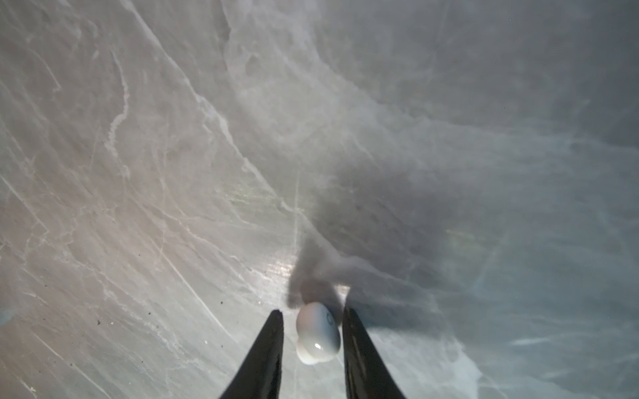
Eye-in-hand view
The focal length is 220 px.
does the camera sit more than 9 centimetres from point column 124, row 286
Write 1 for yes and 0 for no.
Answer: 1
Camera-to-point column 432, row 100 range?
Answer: ~6.7 centimetres.
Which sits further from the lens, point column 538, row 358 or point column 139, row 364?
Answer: Point column 139, row 364.
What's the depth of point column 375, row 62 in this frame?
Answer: ~6.8 centimetres.
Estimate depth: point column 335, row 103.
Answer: ~7.4 centimetres.
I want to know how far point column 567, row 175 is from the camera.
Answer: ~6.3 centimetres.
